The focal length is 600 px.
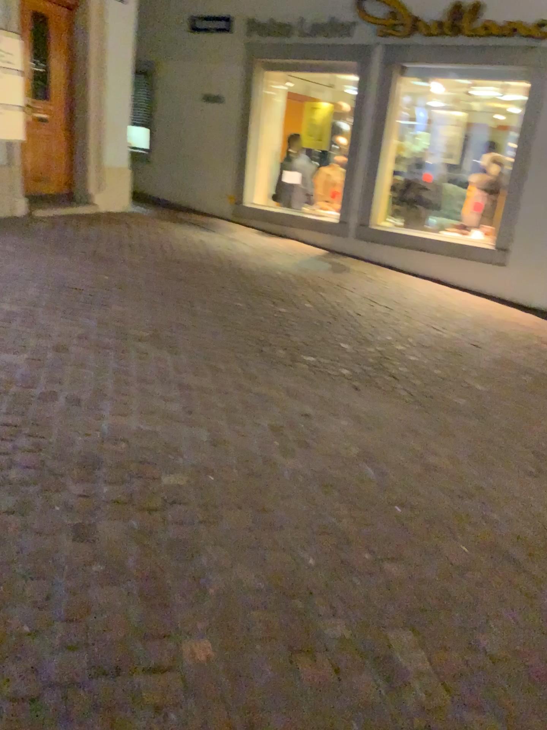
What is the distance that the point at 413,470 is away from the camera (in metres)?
2.89

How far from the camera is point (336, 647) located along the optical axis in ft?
5.67

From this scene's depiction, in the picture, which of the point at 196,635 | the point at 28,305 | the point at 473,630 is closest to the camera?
the point at 196,635

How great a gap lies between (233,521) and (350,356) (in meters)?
2.34

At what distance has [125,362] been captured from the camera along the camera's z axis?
3.33 m

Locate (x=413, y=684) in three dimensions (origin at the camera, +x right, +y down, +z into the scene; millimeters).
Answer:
(386, 899, 1658)

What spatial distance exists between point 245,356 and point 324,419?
843mm

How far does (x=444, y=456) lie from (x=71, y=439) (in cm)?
184

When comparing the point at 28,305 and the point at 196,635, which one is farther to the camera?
the point at 28,305

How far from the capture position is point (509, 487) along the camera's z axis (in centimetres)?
296

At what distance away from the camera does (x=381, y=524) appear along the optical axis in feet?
7.81

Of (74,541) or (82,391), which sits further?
(82,391)

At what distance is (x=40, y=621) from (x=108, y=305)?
2.89m

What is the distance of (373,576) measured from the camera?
2072 mm

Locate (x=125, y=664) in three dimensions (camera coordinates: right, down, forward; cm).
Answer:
(-37, 77, 151)

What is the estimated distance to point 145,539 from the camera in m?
1.97

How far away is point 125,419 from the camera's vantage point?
272cm

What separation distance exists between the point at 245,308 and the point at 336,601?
10.6ft

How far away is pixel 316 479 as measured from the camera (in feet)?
8.56

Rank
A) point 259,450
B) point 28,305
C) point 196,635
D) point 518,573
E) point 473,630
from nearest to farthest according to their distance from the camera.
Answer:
point 196,635, point 473,630, point 518,573, point 259,450, point 28,305

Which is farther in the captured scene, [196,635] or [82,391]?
[82,391]

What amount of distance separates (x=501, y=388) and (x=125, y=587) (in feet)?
11.5

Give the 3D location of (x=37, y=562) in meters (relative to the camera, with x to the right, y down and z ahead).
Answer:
(-0.69, 0.60, 1.77)
